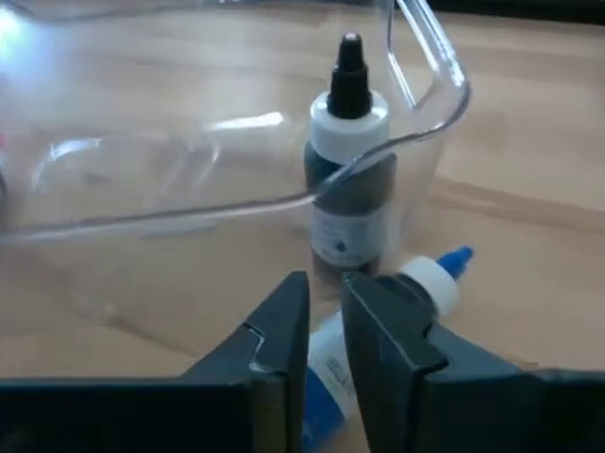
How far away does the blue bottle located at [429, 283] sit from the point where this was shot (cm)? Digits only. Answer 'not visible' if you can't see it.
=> 17.7
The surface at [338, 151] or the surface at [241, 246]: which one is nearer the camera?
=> surface at [338, 151]
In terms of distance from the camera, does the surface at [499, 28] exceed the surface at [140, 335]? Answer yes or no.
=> Yes.
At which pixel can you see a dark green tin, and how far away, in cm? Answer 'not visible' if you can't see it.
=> not visible
